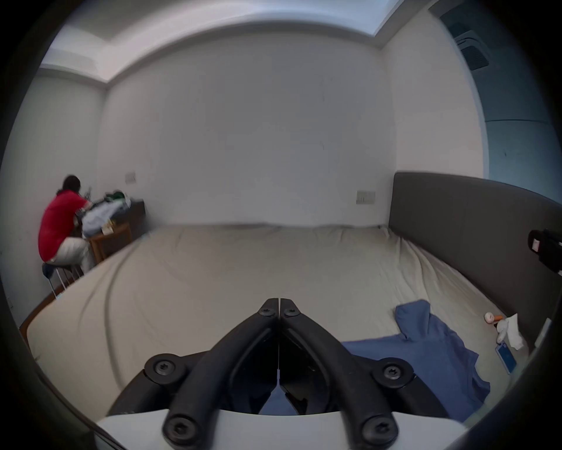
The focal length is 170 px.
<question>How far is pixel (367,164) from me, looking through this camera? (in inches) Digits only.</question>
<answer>45.9</answer>
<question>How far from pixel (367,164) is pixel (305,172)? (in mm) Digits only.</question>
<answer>521</answer>
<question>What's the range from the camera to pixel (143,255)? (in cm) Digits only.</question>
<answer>72.9</answer>
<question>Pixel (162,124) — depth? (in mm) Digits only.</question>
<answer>1042</answer>
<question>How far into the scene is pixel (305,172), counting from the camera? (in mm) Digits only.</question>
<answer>1194</answer>
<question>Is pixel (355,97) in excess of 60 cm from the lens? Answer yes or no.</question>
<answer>yes</answer>
